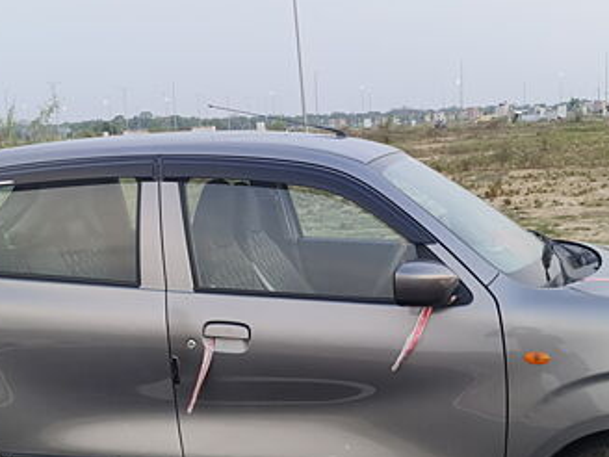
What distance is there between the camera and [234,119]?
21.6 feet

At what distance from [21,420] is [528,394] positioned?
1.88 m

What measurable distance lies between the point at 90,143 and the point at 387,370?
1.58 meters

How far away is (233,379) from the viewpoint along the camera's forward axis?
341cm

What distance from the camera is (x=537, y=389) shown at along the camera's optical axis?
3184mm

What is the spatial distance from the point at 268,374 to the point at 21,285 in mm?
1027

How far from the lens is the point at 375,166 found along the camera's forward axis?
369 cm

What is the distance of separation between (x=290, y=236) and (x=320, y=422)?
2.43ft

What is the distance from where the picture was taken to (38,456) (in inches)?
143

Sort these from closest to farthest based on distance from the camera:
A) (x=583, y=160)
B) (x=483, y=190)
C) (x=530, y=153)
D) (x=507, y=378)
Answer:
(x=507, y=378) → (x=483, y=190) → (x=583, y=160) → (x=530, y=153)

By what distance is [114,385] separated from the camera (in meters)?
3.53

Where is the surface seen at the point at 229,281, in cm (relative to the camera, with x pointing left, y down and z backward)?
(27, 19, -351)

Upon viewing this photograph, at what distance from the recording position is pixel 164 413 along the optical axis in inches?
138

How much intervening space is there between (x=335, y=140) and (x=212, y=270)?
87cm

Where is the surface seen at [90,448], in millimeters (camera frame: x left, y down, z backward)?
(800, 822, -3586)

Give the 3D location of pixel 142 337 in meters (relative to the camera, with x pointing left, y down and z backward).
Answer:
(0.59, 0.39, -3.49)

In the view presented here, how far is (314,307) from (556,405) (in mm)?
900

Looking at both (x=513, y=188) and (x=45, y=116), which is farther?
(x=45, y=116)

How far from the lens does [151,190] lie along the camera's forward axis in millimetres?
3652

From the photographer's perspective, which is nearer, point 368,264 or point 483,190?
point 368,264

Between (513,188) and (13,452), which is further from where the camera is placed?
(513,188)

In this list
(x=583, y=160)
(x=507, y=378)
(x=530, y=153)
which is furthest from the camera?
(x=530, y=153)

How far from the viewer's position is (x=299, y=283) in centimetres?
349
